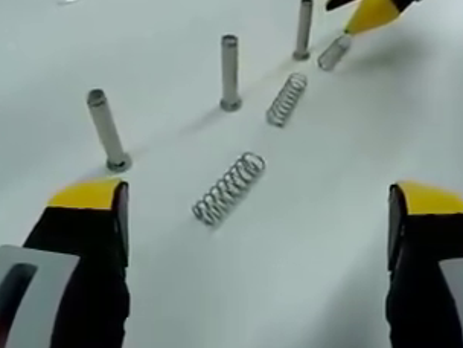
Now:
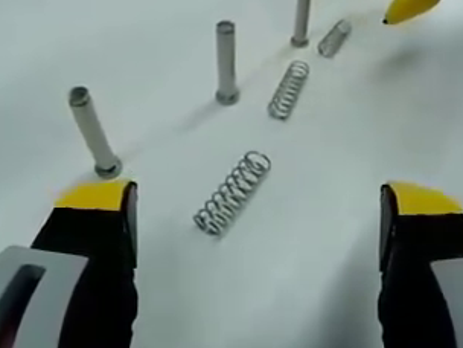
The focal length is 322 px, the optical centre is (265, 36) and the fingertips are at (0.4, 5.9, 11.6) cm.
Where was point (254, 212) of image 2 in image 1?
[249, 209]
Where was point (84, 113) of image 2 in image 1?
[100, 112]
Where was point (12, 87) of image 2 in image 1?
[29, 89]
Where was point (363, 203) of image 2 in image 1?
[361, 212]
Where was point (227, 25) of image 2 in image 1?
[231, 38]
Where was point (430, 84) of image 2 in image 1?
[423, 97]
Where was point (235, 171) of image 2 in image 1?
[232, 169]
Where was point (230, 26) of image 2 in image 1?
[234, 40]
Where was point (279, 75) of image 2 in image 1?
[279, 86]
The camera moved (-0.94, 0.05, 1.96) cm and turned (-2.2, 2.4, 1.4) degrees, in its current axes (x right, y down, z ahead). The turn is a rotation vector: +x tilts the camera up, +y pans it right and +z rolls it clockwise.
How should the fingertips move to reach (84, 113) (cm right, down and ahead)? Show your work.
Same point in image 1: (100, 112)
Lens distortion: too large to triangulate
Depth by eye ≈ 13.4 cm
Right of the camera ≈ -8.7 cm
Down from the camera ≈ 3.7 cm
Offset = (right, down, depth) - fingertips = (-8.7, 3.7, 13.4) - (0.4, 5.9, 11.6) = (-9.1, -2.2, 1.8) cm
Would closing now pinch that exact spot? no
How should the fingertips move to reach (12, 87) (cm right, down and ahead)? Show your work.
Same point in image 1: (29, 89)
Lens distortion: too large to triangulate
Depth by eye ≈ 21.3 cm
Right of the camera ≈ -21.9 cm
Down from the camera ≈ 4.4 cm
Offset = (right, down, depth) - fingertips = (-21.9, 4.4, 21.3) - (0.4, 5.9, 11.6) = (-22.3, -1.5, 9.7) cm
Would closing now pinch that exact spot? no
